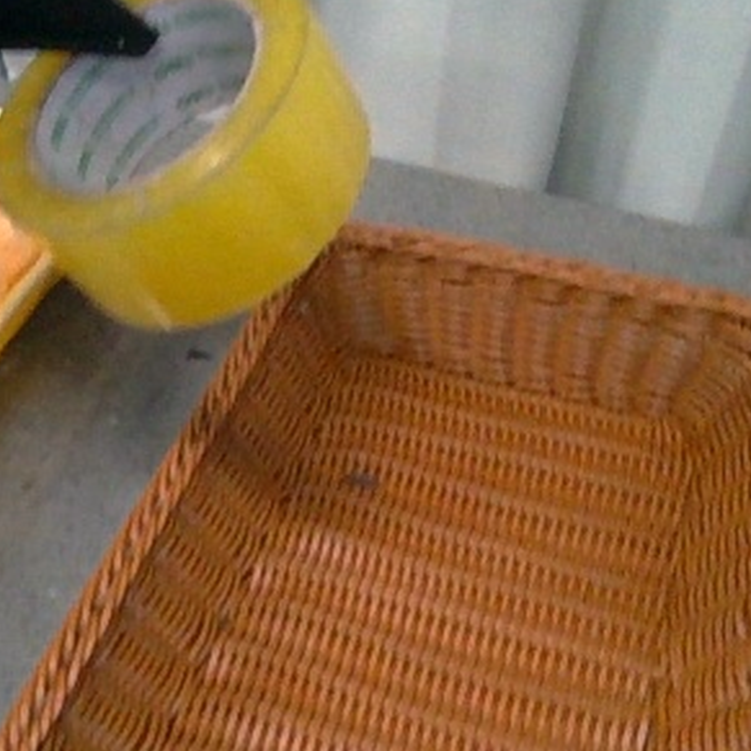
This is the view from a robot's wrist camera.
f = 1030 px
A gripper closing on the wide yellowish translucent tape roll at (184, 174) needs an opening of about 11 cm.
